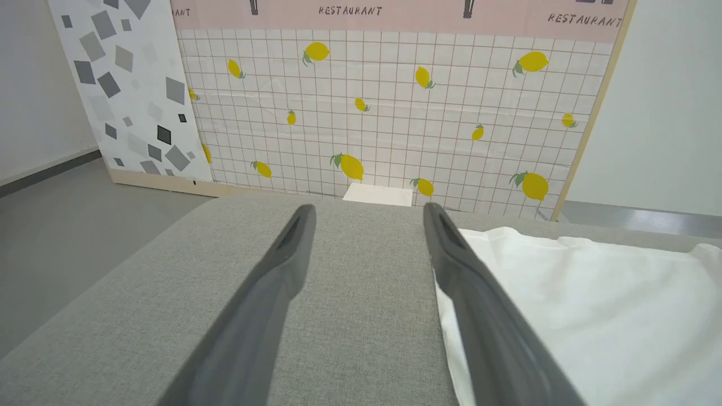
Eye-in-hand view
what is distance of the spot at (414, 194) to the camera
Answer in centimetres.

The camera is 98.1 cm from the spot at (414, 194).

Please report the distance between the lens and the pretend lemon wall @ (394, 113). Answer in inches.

I'd estimate 33.9 in.

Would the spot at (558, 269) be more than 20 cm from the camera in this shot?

yes

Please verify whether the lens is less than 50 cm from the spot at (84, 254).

no

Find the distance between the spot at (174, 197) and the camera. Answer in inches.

The spot at (174, 197) sits about 47.9 in away.

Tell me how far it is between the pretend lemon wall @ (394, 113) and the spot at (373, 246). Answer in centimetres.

60.5 cm

